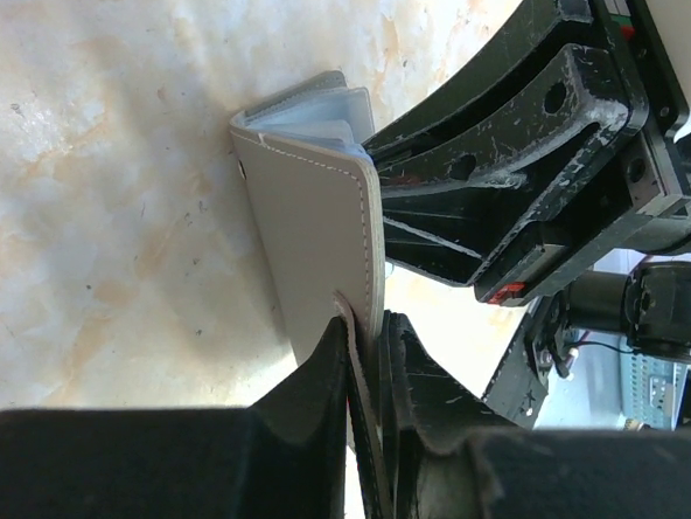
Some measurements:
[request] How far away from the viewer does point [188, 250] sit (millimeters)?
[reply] 179 millimeters
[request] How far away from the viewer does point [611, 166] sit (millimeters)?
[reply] 136 millimeters
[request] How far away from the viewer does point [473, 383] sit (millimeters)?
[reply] 383 millimeters
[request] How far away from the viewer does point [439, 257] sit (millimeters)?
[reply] 198 millimeters
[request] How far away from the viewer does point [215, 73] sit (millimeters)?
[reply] 179 millimeters
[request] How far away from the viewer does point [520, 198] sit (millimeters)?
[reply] 156 millimeters
